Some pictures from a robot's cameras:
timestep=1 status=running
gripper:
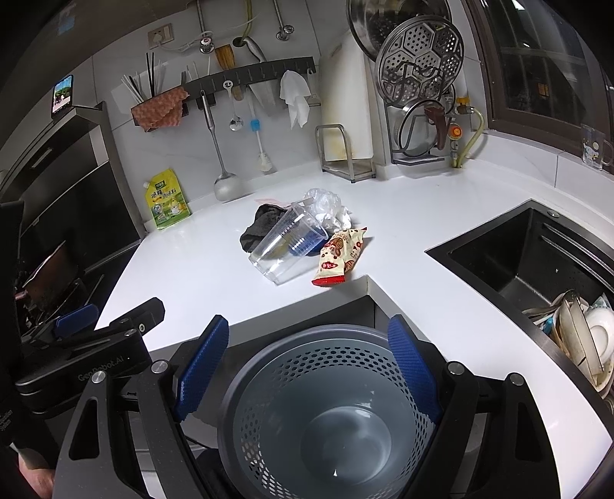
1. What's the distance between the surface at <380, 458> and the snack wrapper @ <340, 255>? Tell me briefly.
The distance is about 0.370 metres.
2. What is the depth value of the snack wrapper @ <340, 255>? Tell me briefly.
The camera is 0.308 metres from the snack wrapper @ <340, 255>.
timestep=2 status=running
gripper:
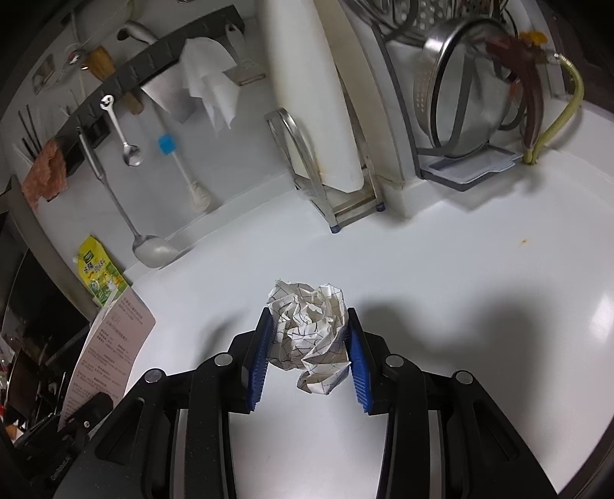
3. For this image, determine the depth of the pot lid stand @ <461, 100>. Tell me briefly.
Approximately 0.132 metres.
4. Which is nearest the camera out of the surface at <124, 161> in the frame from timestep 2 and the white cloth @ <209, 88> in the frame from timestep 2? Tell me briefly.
I'd say the white cloth @ <209, 88> in the frame from timestep 2.
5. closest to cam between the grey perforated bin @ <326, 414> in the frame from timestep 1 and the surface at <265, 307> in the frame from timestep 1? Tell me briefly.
Should be the surface at <265, 307> in the frame from timestep 1.
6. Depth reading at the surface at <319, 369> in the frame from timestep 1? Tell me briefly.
Roughly 0.353 metres.
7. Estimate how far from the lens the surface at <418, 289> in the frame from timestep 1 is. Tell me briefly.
Maybe 0.255 metres.
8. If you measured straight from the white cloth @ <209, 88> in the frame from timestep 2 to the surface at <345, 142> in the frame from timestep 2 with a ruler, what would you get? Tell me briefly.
Approximately 0.273 metres.
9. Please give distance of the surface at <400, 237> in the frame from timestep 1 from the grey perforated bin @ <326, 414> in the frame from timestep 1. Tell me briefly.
Straight line: 0.372 metres.
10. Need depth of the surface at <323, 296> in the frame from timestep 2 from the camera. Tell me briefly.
Roughly 0.126 metres from the viewpoint.
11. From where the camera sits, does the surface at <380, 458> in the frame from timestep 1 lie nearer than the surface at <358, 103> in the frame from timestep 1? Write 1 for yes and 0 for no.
1
